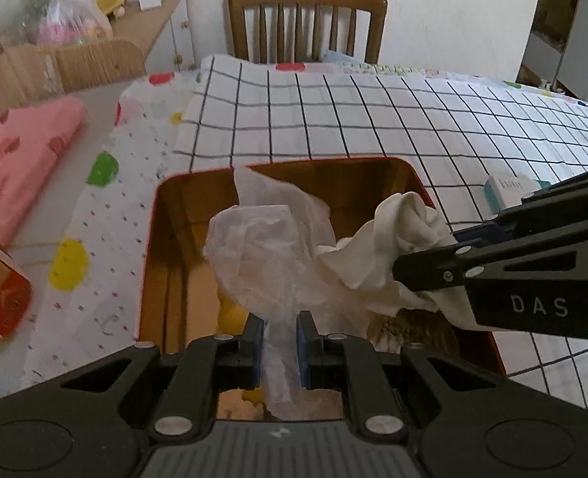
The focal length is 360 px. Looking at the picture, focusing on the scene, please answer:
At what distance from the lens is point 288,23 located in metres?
0.95

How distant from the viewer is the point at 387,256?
0.17 m

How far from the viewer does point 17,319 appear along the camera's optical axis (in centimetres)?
21.8

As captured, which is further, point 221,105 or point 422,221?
point 221,105

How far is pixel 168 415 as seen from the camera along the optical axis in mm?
60

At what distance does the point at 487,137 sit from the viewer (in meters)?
0.39

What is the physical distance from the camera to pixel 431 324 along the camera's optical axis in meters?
0.19

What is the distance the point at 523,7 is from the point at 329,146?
1300 millimetres

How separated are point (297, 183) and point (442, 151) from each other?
0.20 meters

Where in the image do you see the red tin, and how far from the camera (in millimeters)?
(415, 176), 239 millimeters

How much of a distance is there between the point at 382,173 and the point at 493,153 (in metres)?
0.20

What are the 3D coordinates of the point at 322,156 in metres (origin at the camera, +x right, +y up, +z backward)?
(0.028, 0.082, -0.349)

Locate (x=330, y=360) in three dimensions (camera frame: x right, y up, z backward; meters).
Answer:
(0.011, -0.036, -0.101)

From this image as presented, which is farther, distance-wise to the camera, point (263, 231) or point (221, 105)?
point (221, 105)

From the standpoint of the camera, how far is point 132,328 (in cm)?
23.0

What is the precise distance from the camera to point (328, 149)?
1.160 ft

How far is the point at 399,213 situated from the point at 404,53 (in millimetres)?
1186

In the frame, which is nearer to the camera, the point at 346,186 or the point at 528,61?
the point at 346,186
